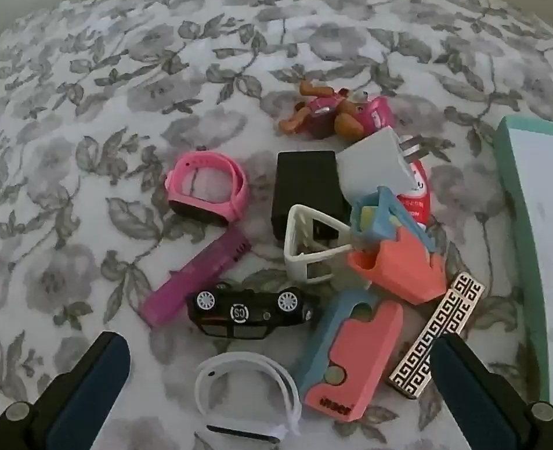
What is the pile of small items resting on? a floral fabric cover
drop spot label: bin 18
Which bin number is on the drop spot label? bin 18
What depth does the camera see the black toy car seen at [250, 308] at? About 0.18 m
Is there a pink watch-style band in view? Yes, there's a pink watch-style band in the pile's upper left.
For my depth test, please say which of pixel [36, 15] and the bed seen at [46, 195] is the farther object. Pixel [36, 15]
Is the white wristband seen at [247, 392] nearer than 0.4 m to the camera or not? Yes
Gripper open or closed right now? open
